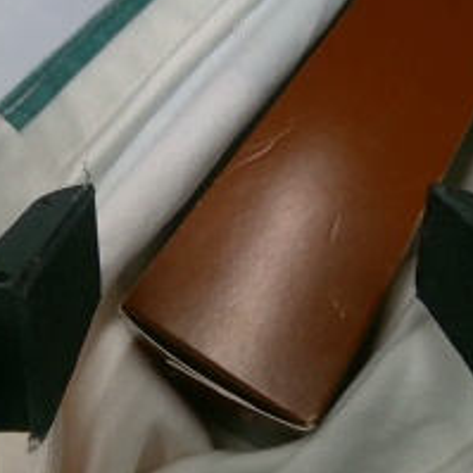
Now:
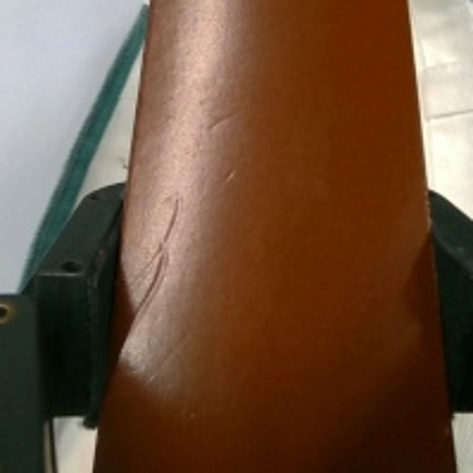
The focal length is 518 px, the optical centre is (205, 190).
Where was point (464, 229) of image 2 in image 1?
on the gripper
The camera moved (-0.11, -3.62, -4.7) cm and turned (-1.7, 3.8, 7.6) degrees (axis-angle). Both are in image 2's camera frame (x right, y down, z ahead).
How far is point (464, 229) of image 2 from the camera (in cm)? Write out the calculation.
In image 1: it moves with the camera, so can't triangulate
Depth by eye ~ 8.3 cm
